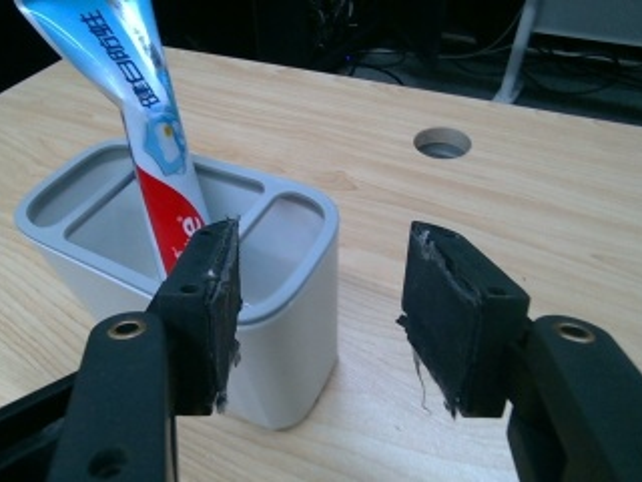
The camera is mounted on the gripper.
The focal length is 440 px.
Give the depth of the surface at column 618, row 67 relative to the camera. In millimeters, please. 1699 mm
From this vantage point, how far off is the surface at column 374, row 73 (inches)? 70.5 in
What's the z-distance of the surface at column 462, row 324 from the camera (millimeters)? 79 mm
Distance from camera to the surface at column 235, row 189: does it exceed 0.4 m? no
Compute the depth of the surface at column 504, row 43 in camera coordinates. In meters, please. 1.721 m
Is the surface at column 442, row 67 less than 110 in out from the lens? yes
